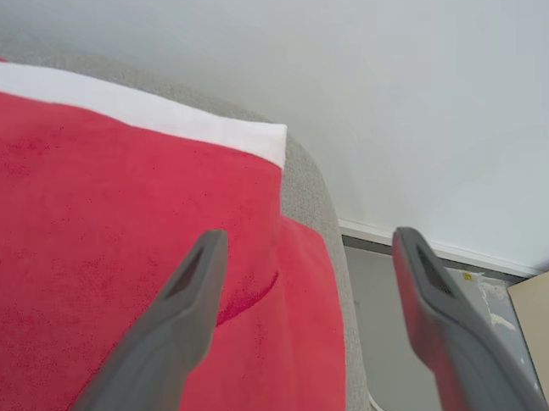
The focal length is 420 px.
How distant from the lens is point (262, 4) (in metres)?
0.35

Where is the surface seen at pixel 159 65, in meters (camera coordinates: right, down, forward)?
(-0.103, -0.127, 0.396)

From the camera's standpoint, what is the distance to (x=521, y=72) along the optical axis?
399 millimetres

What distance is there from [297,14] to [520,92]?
0.25 metres

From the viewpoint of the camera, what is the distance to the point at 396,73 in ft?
1.32

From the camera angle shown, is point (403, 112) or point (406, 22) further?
point (403, 112)

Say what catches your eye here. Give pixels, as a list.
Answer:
- floor (391, 367)

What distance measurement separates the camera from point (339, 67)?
0.40 meters

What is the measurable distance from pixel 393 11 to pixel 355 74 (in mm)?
66

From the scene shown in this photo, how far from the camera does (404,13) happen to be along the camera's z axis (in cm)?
35.6

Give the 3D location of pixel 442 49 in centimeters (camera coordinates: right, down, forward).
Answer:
(15.7, -14.7, 38.1)

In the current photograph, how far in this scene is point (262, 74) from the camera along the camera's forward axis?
0.40 metres

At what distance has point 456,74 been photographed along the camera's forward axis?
0.40 m

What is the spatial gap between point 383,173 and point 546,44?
0.22 metres

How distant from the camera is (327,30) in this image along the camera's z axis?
14.52 inches

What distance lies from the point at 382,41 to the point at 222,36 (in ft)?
0.47

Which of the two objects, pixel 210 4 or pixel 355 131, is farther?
pixel 355 131
